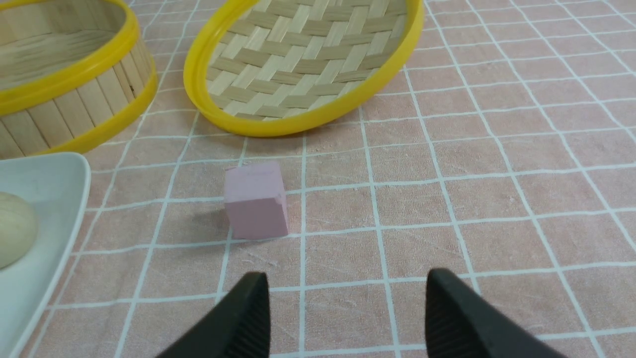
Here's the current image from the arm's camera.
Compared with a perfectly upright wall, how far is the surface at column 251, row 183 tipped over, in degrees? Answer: 89 degrees
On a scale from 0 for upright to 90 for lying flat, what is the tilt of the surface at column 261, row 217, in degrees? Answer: 1 degree
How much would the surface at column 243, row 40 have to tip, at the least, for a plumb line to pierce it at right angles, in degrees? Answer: 20 degrees
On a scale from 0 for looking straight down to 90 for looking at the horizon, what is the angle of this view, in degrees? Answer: 49 degrees
